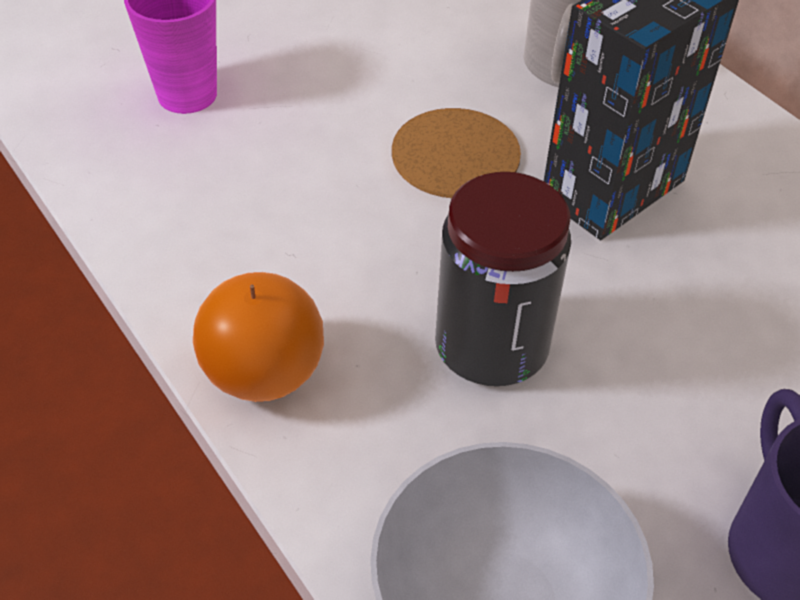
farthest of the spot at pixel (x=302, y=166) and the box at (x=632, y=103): spot at pixel (x=302, y=166)
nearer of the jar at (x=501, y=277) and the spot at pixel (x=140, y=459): jar at (x=501, y=277)
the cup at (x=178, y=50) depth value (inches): 30.9
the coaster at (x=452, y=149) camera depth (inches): 32.0
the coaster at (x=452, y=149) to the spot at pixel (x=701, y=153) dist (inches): 7.6
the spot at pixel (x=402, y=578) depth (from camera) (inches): 22.3
